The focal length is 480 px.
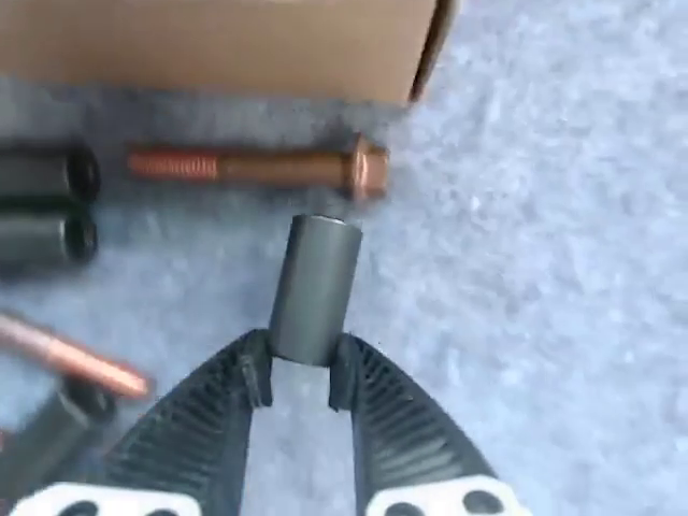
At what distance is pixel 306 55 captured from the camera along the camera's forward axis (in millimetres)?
115

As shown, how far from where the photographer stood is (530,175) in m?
0.14

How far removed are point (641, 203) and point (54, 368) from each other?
0.18 metres

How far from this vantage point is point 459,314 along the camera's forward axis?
0.14 m

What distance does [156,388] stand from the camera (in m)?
0.15

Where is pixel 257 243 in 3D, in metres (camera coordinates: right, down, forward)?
(-0.029, -0.004, 0.148)

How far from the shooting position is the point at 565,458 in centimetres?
14.0

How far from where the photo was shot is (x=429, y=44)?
0.11 metres

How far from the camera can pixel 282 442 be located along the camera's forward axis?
147 millimetres

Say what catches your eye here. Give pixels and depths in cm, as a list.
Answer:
- lone bolt [253,167]: 13.6 cm
- dark sleeve [314,285]: 11.5 cm

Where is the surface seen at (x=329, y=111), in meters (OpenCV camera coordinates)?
(-0.007, -0.044, 0.145)

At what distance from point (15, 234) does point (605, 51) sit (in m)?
0.18

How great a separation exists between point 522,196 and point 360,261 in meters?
0.05

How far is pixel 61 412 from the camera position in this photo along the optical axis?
13.8cm
